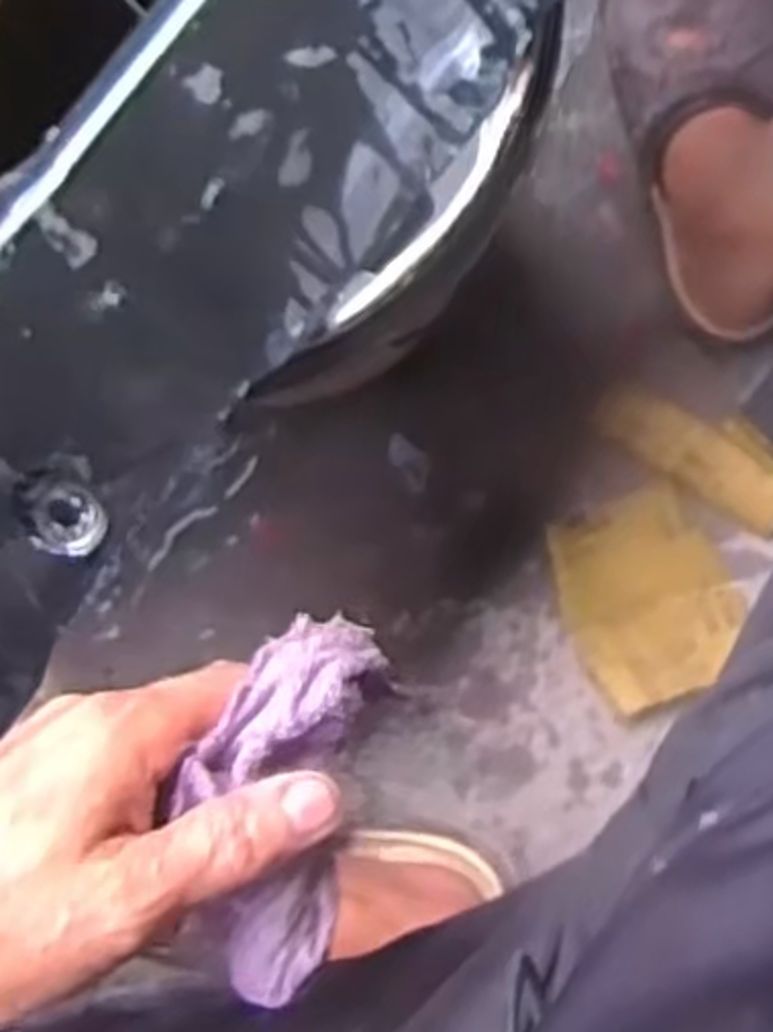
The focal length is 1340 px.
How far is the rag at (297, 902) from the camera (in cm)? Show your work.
Edges: (339, 615), (260, 1007)
Real span ≈ 12.1 cm
Span in pixels = √((339 - 260)² + (1007 - 615)²) = 400 px
Depth = focal length · real span / span in pixels = 1340 · 12.1 / 400 = 40.5 cm
